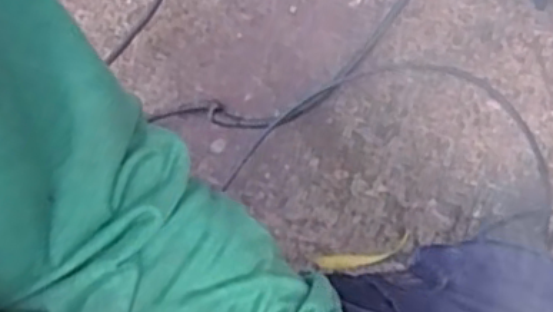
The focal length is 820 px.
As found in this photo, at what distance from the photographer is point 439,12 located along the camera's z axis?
2.709 ft

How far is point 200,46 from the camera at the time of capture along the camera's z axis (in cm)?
94.0

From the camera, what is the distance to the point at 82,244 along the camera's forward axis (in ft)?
1.216

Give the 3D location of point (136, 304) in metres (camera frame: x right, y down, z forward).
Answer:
(-0.058, 0.062, 0.371)

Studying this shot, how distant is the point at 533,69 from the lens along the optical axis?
757mm

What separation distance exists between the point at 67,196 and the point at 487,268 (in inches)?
9.31

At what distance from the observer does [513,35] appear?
0.780 meters

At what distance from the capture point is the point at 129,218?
1.209 ft

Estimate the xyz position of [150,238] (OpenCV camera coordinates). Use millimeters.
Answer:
(-53, 35, 372)

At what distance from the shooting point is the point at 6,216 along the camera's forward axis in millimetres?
336

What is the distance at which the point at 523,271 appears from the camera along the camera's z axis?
1.522 feet

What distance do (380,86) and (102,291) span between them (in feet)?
1.622

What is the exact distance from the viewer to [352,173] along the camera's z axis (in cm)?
79.3

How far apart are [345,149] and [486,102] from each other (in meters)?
0.146

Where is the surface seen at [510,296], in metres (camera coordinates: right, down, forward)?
(0.130, 0.078, 0.450)

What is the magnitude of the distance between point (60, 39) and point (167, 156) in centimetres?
7.5

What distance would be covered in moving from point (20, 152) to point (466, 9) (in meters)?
0.584

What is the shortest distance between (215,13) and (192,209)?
59.9 centimetres
